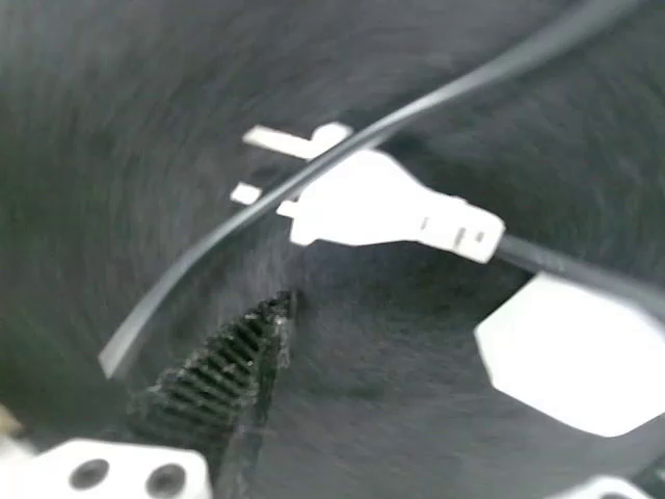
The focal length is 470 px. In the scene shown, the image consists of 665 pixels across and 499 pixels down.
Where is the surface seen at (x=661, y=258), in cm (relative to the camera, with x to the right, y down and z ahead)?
(8.5, 0.4, 12.0)

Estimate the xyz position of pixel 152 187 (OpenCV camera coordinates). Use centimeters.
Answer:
(-4.1, -1.3, 11.0)

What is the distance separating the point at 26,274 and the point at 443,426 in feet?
0.43

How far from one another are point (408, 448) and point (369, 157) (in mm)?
108

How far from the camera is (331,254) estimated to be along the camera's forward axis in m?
0.12

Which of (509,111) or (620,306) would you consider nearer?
(509,111)

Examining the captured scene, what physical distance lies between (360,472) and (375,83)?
0.14 metres

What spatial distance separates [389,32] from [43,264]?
0.10 meters

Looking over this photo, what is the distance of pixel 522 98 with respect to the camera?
9.9cm

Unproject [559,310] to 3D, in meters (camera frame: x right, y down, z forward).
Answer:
(0.064, 0.019, 0.130)

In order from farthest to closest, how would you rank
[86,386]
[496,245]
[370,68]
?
[86,386] → [496,245] → [370,68]

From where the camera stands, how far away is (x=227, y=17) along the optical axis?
91 millimetres

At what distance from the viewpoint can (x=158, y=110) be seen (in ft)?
0.33

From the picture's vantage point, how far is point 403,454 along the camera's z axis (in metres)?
0.17

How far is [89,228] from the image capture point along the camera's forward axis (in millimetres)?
116

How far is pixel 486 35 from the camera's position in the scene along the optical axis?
0.09m

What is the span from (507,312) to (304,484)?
0.10 metres

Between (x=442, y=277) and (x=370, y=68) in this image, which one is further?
(x=442, y=277)

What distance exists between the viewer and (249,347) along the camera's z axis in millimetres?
106

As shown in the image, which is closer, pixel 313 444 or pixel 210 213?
pixel 210 213

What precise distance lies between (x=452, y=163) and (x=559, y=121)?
23mm

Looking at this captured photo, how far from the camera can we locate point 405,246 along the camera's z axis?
11.9cm

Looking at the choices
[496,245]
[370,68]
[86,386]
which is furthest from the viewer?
[86,386]
